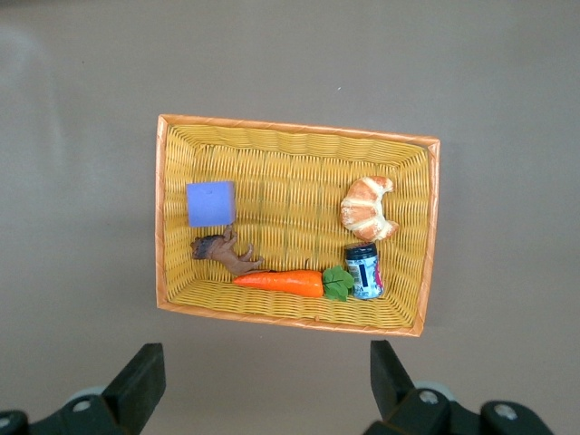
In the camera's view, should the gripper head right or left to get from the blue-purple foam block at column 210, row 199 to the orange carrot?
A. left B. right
B
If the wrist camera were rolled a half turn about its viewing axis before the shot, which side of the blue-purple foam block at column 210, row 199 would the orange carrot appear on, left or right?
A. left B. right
A
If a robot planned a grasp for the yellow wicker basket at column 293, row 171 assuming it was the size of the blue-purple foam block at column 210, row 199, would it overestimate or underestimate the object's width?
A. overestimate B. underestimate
B
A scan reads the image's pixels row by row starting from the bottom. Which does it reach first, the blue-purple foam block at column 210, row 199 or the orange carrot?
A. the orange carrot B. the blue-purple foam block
A
